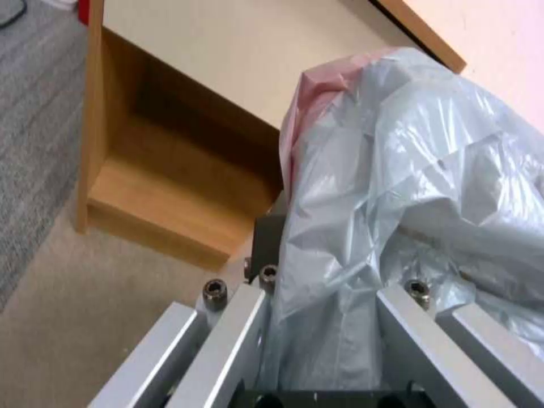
| lens-to-pixel [225, 143] distance | 65 cm |
| nearest pick (pixel [198, 94], pixel [93, 297]) | pixel [93, 297] |
| pixel [16, 271] z distance from camera | 38 cm |
| pixel [101, 335] / pixel [16, 271] distance | 13 cm |
